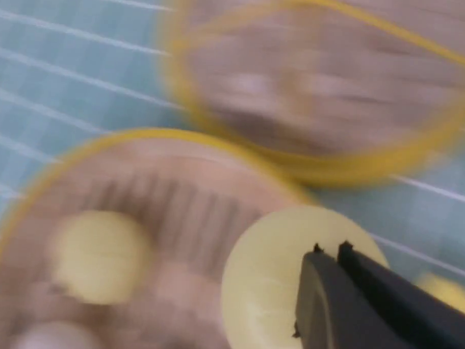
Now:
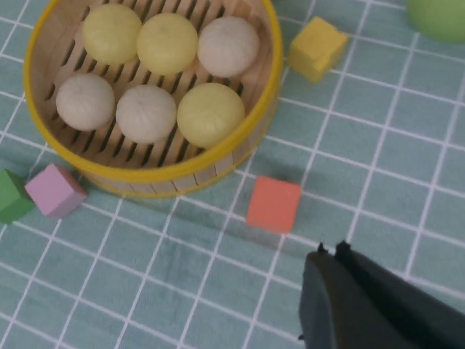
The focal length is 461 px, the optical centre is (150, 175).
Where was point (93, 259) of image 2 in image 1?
out of view
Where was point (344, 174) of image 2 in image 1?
out of view
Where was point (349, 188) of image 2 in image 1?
out of view
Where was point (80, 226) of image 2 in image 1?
out of view
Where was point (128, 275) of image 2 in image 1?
out of view
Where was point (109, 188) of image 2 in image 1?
out of view
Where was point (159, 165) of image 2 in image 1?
out of view
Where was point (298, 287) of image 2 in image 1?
out of view
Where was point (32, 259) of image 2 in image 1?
out of view
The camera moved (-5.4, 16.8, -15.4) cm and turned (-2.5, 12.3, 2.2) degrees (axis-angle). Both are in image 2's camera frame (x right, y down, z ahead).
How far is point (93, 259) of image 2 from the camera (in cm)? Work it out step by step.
Same point in image 1: out of view, so can't triangulate
Depth ≈ 41.0 cm
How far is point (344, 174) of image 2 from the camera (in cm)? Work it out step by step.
Same point in image 1: out of view, so can't triangulate
Depth ≈ 38.8 cm
